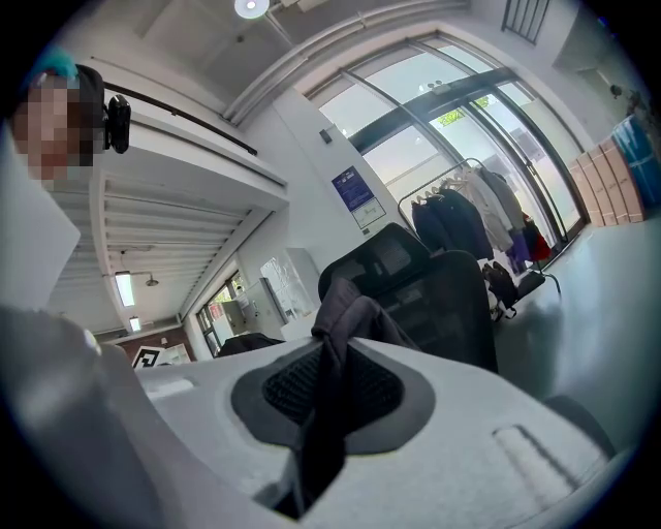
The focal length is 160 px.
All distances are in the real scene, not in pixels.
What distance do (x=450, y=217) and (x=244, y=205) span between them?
235.8 centimetres

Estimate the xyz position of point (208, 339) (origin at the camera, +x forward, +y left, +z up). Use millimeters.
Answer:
(3556, 3667, -2363)

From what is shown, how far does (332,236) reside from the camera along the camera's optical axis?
1680mm

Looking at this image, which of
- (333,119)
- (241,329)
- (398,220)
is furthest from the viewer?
(333,119)

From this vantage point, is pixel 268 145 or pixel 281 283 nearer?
pixel 281 283

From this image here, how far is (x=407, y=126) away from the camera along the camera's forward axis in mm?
1603

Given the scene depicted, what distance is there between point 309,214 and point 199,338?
4.91m

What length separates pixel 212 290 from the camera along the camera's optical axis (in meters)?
3.01

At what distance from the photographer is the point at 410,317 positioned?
0.39m

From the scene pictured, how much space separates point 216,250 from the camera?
2.39 m

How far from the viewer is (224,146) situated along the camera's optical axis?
111.3 cm

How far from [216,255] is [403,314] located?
10.299 ft

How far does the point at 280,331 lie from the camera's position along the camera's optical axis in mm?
1469

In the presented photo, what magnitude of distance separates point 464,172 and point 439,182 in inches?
10.18

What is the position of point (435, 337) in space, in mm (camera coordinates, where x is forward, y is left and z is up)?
(337, -262, -203)

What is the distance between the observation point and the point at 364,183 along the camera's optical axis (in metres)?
1.52

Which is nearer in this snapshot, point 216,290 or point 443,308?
point 443,308
